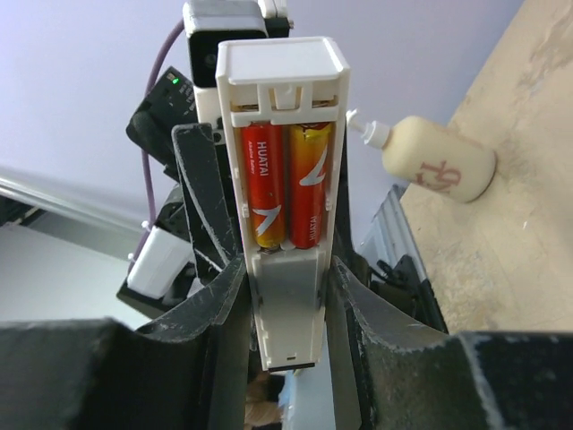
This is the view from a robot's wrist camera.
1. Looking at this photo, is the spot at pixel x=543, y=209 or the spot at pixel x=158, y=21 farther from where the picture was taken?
Comparing how far the spot at pixel x=543, y=209 and the spot at pixel x=158, y=21 are from the camera, the farther is the spot at pixel x=158, y=21.
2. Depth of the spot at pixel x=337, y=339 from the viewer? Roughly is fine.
The estimated depth of the spot at pixel x=337, y=339 from the camera is 0.10 meters.
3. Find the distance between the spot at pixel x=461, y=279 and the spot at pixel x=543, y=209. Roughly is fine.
As the crow flies, the spot at pixel x=461, y=279 to the spot at pixel x=543, y=209 is 0.12 meters.
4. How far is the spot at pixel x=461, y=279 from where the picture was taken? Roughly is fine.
The spot at pixel x=461, y=279 sits 0.41 meters from the camera.
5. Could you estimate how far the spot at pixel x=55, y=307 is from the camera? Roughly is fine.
Along the camera's viewing axis, the spot at pixel x=55, y=307 is 2.53 meters out.
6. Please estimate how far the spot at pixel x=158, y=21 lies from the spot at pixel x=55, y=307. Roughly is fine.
The 3D distance between the spot at pixel x=158, y=21 and the spot at pixel x=55, y=307 comes to 2.67 meters.
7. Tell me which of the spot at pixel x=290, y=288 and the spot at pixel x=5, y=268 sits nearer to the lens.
In this photo, of the spot at pixel x=290, y=288 and the spot at pixel x=5, y=268, the one closer to the camera is the spot at pixel x=290, y=288.
